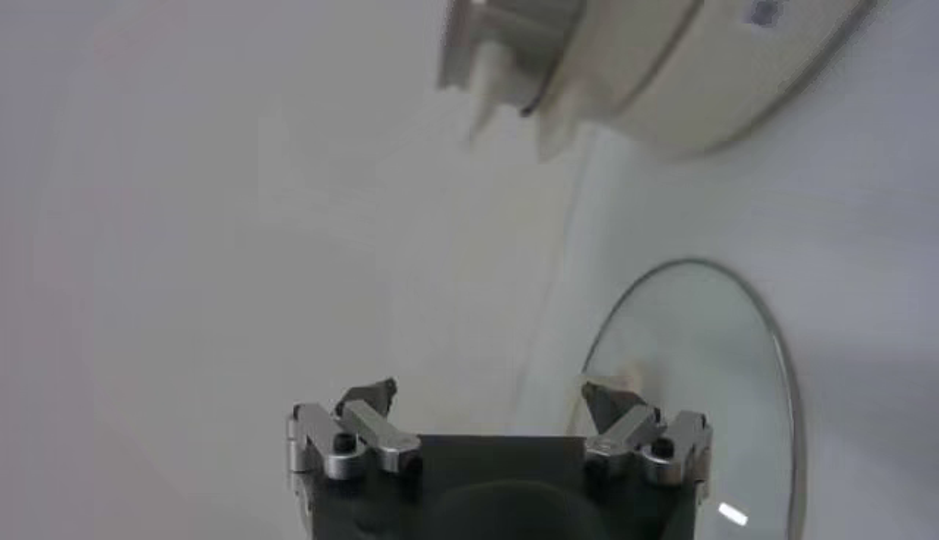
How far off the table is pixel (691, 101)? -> Its height is 58 mm.
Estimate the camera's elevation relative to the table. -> The camera is at 214 mm.
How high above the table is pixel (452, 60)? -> It's 212 mm up.
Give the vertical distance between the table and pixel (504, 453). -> It's 172 mm up.
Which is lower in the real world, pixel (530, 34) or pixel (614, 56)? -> It's pixel (614, 56).
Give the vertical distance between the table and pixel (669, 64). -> It's 85 mm up.
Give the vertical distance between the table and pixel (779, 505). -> It's 0 mm up.
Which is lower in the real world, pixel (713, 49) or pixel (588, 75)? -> Pixel (713, 49) is lower.
